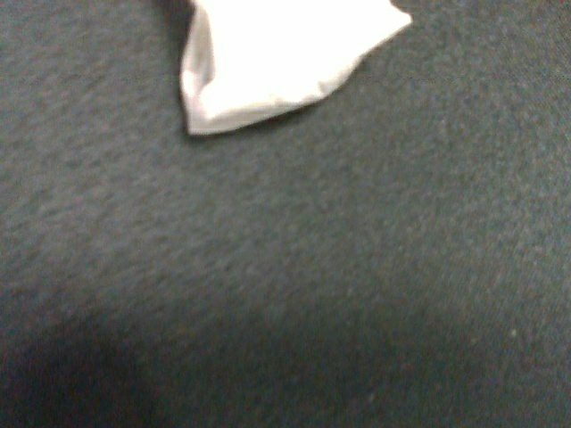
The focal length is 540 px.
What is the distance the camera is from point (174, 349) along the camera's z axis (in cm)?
9.3

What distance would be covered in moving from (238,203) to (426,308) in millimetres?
37

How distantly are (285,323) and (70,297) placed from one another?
0.037 meters

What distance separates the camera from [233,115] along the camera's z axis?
0.083m

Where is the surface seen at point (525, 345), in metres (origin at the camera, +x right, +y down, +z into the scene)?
(0.040, 0.022, 0.093)

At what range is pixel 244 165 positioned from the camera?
0.308ft

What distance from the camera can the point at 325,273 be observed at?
9.3 centimetres

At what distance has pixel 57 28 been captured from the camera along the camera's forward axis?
0.094m

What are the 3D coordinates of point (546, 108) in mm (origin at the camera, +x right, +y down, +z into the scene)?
(44, -18, 93)

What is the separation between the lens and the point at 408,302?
93mm

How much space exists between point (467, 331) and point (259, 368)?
0.036 meters

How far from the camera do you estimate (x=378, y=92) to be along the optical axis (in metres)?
0.094

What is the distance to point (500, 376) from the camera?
0.093 m

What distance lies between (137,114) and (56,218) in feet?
0.075

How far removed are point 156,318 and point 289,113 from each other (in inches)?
1.66

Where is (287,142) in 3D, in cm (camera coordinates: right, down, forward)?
(0.0, -1.3, 9.4)

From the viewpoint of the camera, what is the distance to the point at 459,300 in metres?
0.093

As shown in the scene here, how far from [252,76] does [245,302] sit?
0.125ft
